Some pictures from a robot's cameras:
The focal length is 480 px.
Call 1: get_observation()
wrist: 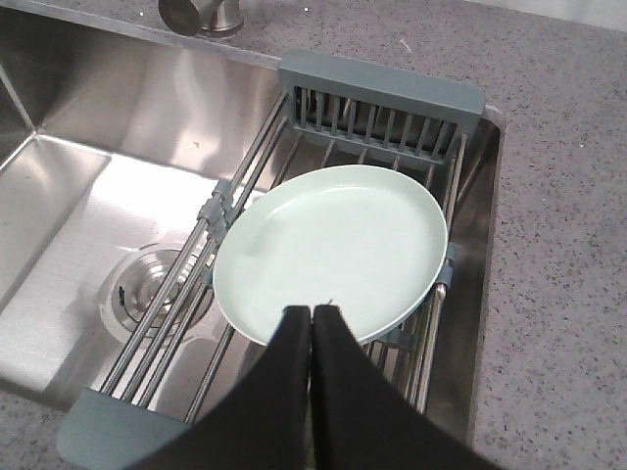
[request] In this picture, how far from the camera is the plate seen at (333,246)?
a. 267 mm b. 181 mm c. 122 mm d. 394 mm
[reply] d.
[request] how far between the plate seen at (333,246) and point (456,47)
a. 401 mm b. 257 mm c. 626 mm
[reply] b.
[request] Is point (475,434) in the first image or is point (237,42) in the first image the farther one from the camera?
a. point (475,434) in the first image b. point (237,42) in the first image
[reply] b.
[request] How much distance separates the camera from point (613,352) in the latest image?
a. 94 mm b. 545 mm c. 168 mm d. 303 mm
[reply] d.
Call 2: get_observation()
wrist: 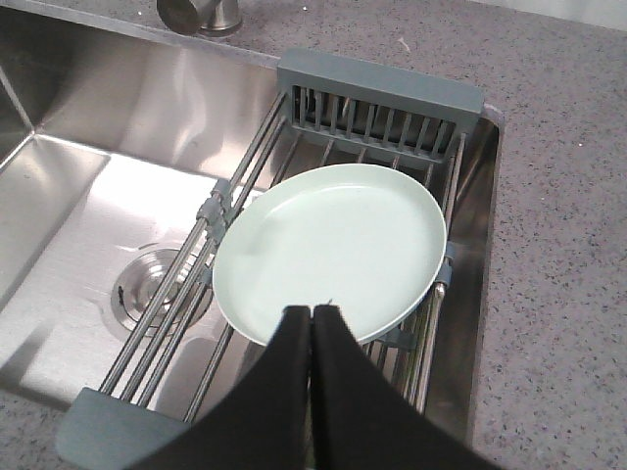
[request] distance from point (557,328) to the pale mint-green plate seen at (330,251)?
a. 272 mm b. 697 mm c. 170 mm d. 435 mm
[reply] c.
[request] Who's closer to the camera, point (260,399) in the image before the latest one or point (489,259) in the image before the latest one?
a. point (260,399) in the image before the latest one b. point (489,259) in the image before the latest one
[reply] a.
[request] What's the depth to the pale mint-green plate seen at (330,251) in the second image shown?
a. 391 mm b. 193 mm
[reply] a.
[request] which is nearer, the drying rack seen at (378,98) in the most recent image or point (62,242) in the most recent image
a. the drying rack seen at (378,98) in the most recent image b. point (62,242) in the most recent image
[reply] a.
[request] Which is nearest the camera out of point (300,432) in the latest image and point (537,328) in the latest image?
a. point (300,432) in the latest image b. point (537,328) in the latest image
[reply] a.
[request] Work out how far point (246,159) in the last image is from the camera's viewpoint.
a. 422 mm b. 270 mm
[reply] a.
